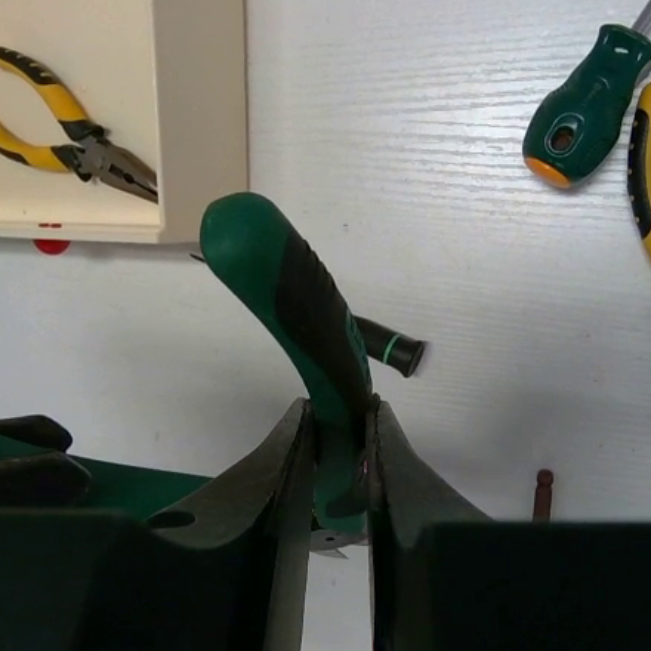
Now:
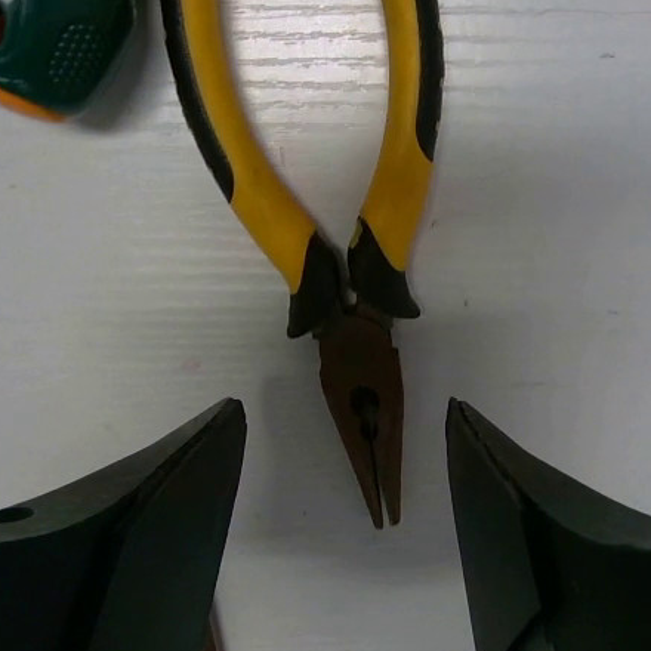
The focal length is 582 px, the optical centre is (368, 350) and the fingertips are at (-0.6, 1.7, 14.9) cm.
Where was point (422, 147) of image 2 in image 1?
out of view
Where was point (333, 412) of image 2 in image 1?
out of view
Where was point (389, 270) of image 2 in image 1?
out of view
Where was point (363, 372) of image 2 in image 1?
out of view
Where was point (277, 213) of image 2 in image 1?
out of view
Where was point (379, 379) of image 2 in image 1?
out of view
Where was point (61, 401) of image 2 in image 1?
[496, 345]
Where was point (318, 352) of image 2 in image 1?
out of view
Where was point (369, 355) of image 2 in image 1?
out of view
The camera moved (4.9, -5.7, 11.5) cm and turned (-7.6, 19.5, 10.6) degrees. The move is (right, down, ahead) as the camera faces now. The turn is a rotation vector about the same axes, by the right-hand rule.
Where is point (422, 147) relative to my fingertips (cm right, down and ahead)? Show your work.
Match in image 1: out of view, so can't triangulate
Depth ≈ 13.4 cm
Right of the camera = (x - centre x) · depth / focal length = (422 - 368) · 13.4 / 582 = 1.2 cm
Down from the camera = (y - centre y) · depth / focal length = (147 - 350) · 13.4 / 582 = -4.7 cm
From the fingertips = (right, down, depth) - fingertips = (1.2, -4.7, 13.4) - (-0.6, 1.7, 14.9) = (1.8, -6.4, -1.5) cm
Would closing now pinch that exact spot? no
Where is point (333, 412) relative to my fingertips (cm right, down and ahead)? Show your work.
Match in image 1: out of view, so can't triangulate
Depth ≈ 16.0 cm
Right of the camera = (x - centre x) · depth / focal length = (333 - 368) · 16.0 / 582 = -1.0 cm
Down from the camera = (y - centre y) · depth / focal length = (412 - 350) · 16.0 / 582 = 1.7 cm
From the fingertips = (right, down, depth) - fingertips = (-1.0, 1.7, 16.0) - (-0.6, 1.7, 14.9) = (-0.4, 0.0, 1.1) cm
Would closing now pinch that exact spot? maybe
